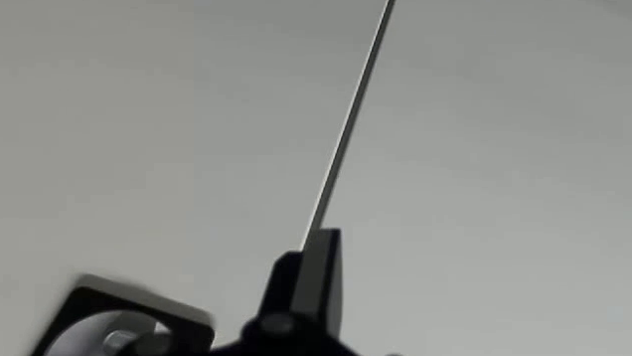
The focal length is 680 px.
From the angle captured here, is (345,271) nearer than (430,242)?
Yes

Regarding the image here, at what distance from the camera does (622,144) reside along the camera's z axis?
25.20 inches

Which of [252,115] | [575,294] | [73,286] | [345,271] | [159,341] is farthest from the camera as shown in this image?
[252,115]

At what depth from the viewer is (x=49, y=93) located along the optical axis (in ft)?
1.69

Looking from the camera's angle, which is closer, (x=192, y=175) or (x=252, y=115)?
(x=192, y=175)

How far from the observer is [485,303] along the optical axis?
18.71 inches

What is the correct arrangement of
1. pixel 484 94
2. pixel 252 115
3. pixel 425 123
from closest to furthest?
pixel 252 115 < pixel 425 123 < pixel 484 94

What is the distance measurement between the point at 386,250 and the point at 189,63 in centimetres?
22.6

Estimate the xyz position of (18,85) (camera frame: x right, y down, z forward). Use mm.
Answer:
(-210, -67, 512)

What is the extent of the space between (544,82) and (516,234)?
0.22m

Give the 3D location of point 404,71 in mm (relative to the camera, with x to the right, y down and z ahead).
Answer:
(85, -101, 633)

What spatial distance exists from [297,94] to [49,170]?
0.20 metres

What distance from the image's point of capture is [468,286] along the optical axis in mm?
482

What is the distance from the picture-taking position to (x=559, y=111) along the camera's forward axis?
2.133ft

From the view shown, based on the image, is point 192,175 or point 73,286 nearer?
point 73,286

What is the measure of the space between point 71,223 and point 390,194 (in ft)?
0.73

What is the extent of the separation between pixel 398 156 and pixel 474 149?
0.07 metres

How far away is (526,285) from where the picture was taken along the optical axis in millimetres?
493

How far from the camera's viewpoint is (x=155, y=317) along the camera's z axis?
413 millimetres

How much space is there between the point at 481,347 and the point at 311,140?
20.5cm

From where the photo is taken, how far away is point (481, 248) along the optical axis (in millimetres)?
509

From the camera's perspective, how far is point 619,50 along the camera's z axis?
2.502 ft

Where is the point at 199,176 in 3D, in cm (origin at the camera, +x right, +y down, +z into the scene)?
(-8.1, -0.1, 49.4)
